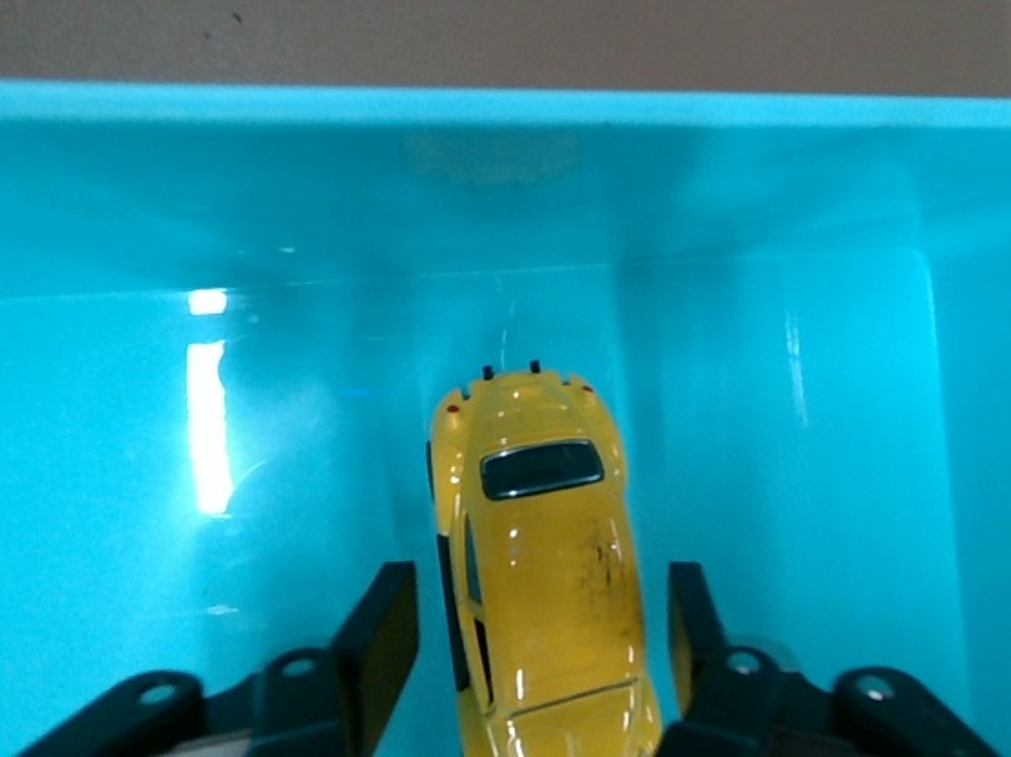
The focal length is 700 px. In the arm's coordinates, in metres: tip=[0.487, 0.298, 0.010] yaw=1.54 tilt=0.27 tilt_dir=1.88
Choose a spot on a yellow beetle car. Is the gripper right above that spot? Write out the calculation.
Yellow beetle car: at (540, 567)
Spot straight below the gripper: (541, 595)
Error right in the image ≈ -0.004 m
Error up in the image ≈ 0.016 m
Image right, in the arm's axes = (cos(yaw), sin(yaw)) = (cos(1.54), sin(1.54)) = (0.031, 1.000)
Image up, in the arm's axes = (-sin(yaw), cos(yaw)) = (-1.000, 0.031)
Move = error right × image right + error up × image up = -0.004 × (0.031, 1.000) + 0.016 × (-1.000, 0.031) = (-0.016, -0.004) m
Target = tip + move = (0.487, 0.298) + (-0.016, -0.004) = (0.471, 0.294) m
Distance to move = √((-0.016)² + (-0.004)²) = 0.016 m
Lined up (within 0.02 m)? 0.016 < 0.02, so yes
